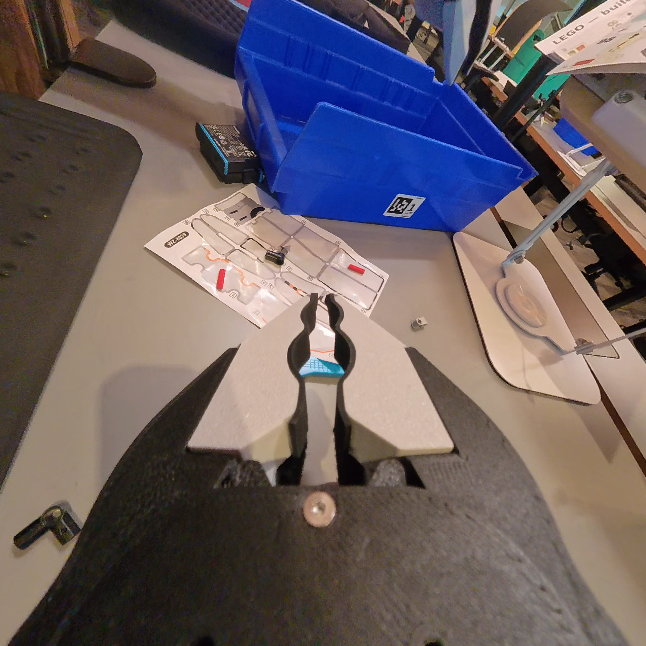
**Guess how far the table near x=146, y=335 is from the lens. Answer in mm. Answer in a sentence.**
The table near x=146, y=335 sits about 166 mm away.

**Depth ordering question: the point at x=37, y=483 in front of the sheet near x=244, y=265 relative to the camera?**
Yes

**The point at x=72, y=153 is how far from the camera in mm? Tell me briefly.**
Approximately 187 mm.

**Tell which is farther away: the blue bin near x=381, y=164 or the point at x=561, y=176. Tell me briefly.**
Probably the point at x=561, y=176.

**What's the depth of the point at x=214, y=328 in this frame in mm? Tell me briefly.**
Roughly 184 mm from the viewpoint.

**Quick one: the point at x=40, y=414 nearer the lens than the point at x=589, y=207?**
Yes

